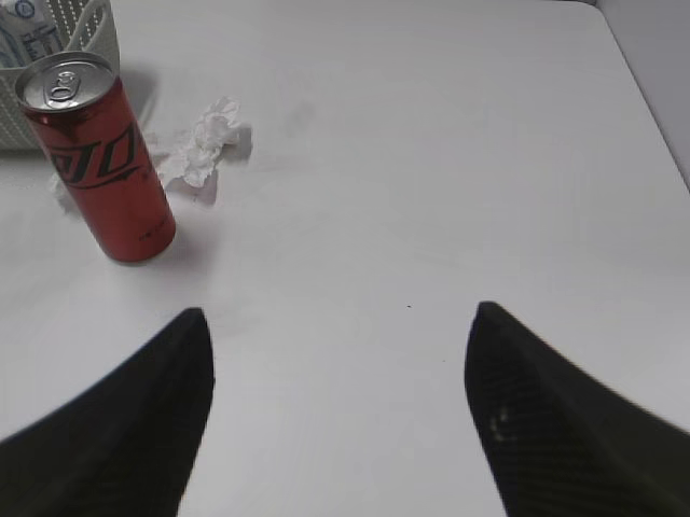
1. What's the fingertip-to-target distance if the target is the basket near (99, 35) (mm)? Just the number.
404
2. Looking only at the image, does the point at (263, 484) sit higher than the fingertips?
no
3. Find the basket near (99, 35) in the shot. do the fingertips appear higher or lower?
lower
